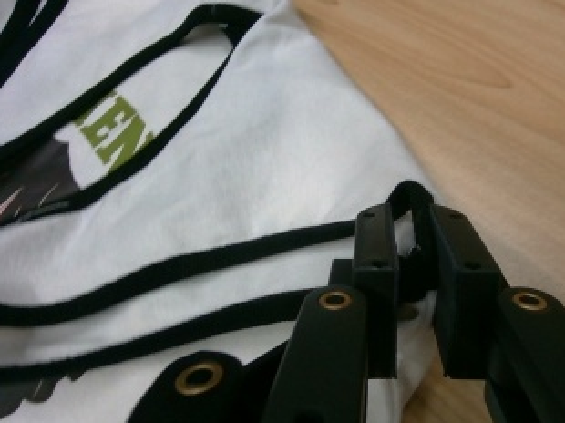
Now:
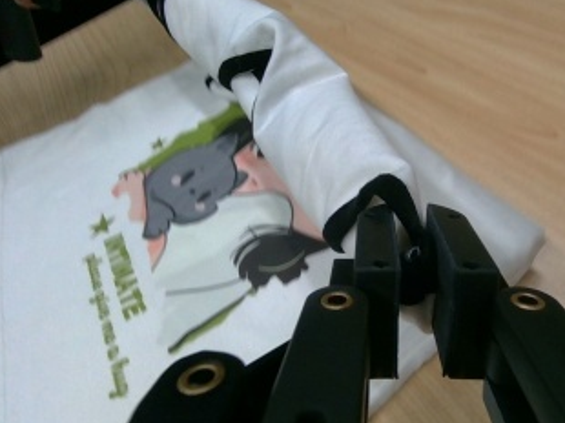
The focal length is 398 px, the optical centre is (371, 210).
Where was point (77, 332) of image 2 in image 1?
out of view
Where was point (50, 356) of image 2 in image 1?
out of view
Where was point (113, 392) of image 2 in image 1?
out of view
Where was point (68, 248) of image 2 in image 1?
out of view
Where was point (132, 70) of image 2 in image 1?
out of view
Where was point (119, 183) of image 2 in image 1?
out of view
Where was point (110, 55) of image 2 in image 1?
out of view
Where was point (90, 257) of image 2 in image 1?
out of view
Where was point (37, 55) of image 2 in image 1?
out of view
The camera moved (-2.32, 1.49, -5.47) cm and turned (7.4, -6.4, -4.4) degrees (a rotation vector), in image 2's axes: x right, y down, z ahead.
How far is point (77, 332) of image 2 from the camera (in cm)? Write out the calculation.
Match in image 1: out of view, so can't triangulate
Depth ≈ 20.2 cm
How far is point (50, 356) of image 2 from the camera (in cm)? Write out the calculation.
Match in image 1: out of view, so can't triangulate
Depth ≈ 19.7 cm
